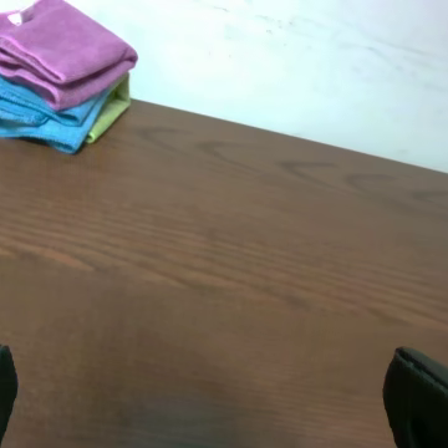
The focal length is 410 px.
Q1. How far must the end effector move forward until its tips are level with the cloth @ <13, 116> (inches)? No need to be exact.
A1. It's 14 in.

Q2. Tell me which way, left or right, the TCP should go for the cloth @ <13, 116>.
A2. Left, no doubt.

